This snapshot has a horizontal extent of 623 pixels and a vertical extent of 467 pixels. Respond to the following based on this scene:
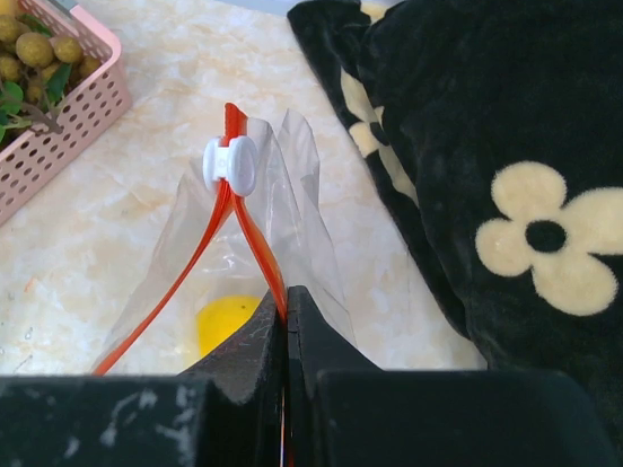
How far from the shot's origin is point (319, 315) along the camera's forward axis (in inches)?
4.43

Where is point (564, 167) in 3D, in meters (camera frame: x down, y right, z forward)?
(-0.041, 0.156, 0.274)

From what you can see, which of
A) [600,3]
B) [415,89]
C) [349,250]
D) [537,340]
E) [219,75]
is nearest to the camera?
[600,3]

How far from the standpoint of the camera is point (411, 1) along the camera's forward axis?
41.5cm

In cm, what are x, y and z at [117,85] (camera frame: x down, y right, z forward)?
(-13.7, -17.9, 40.1)

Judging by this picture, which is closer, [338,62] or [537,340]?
[537,340]

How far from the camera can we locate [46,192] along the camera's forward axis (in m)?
0.413

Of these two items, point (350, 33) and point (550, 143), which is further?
point (350, 33)

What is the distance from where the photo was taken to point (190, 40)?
1.559ft

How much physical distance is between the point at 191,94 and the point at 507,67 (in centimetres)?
30.5

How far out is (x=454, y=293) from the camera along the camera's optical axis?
0.417 metres

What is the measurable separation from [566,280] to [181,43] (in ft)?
1.406

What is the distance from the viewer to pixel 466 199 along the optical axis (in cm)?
33.5

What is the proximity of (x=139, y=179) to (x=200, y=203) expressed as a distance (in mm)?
65

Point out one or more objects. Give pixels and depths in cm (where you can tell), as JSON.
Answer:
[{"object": "yellow fruit", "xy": [227, 322]}, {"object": "white slider", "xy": [229, 164], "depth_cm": 12.1}]

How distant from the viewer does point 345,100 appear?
46.5cm

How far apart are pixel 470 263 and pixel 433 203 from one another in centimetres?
5.9

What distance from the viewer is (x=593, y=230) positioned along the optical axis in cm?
26.4
